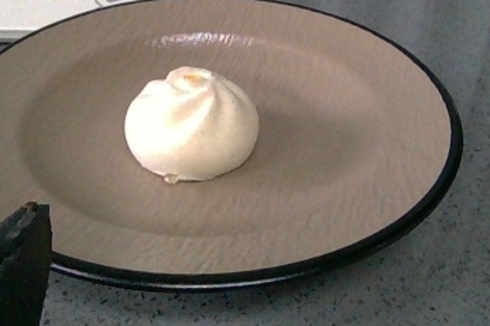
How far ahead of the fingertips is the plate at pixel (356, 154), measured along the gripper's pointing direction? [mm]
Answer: Estimated 124 mm.
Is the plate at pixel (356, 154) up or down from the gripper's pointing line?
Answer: Go down.
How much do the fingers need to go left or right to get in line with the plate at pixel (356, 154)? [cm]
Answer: Around 5.1 cm to the right.
